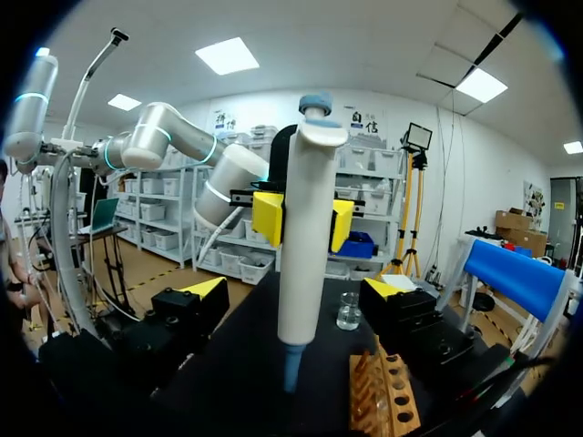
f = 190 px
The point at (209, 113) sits 2613mm from the camera.
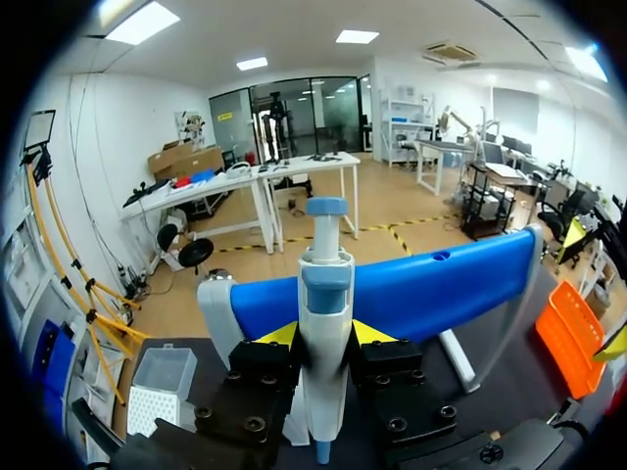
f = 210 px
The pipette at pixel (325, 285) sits 87mm from the camera.
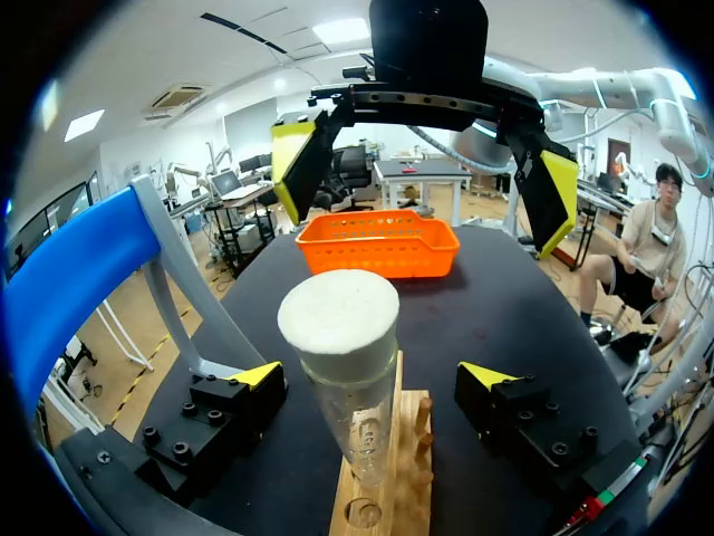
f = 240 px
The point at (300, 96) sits 3964mm from the camera.
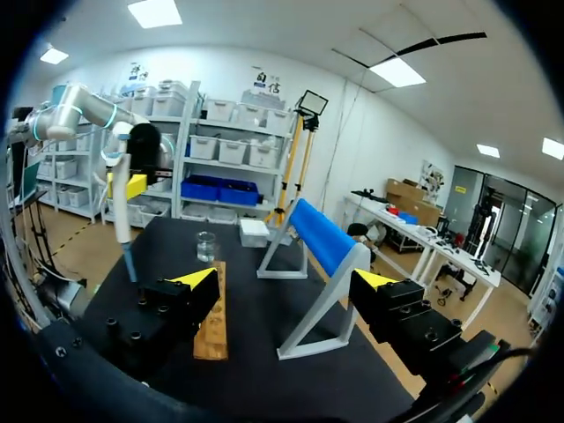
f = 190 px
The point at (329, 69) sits 2200mm from the camera.
